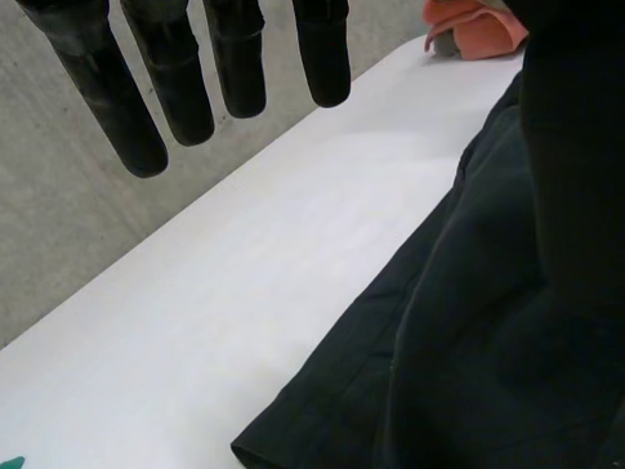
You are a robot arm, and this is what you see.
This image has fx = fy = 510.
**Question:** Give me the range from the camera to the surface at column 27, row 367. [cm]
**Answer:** 56 centimeters.

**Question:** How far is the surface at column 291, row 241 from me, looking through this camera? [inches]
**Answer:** 20 inches.

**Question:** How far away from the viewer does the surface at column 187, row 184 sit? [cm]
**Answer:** 79 centimeters.

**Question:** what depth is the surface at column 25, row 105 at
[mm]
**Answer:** 655 millimeters.

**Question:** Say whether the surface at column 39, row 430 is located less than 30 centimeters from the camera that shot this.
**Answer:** No.

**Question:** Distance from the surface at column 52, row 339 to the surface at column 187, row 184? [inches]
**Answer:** 12 inches.

